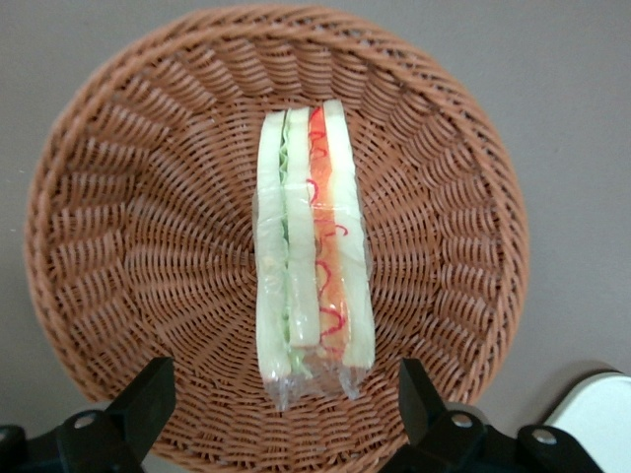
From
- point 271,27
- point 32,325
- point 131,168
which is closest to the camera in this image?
point 271,27

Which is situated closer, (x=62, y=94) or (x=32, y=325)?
(x=62, y=94)

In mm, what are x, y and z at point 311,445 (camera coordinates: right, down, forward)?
(-5, 142, 265)

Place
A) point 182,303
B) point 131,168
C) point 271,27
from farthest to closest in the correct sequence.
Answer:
point 182,303 → point 131,168 → point 271,27

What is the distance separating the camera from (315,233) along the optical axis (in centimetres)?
17.4

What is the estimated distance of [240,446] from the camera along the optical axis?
266 millimetres

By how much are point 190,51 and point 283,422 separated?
0.25 m

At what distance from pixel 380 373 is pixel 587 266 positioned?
0.555 ft

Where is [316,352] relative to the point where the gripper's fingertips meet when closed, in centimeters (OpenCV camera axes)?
(1.2, -0.6, -0.3)

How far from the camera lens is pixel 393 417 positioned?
0.841 feet

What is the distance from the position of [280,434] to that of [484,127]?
239 millimetres

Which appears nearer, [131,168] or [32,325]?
[131,168]

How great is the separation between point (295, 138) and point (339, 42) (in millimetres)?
53

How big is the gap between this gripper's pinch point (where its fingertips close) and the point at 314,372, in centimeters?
1.1

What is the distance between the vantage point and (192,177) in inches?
9.83

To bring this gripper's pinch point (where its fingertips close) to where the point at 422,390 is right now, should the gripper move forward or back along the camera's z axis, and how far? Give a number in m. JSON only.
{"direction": "back", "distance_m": 0.043}

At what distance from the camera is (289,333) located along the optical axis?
0.16 meters

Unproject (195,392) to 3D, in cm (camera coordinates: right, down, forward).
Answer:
(-8.9, 11.0, 27.6)

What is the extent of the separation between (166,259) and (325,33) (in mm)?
176

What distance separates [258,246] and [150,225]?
118 millimetres

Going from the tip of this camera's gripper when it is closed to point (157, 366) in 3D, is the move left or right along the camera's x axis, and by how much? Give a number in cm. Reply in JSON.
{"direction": "left", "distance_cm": 4.6}

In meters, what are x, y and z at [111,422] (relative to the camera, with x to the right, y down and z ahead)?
(-0.059, 0.051, 0.108)

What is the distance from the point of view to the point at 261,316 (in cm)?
16.5

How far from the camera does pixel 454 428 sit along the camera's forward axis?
0.10 m

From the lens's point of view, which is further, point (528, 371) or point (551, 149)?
point (528, 371)

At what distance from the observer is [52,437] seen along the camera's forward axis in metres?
0.10

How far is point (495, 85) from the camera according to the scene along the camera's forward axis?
0.25 meters
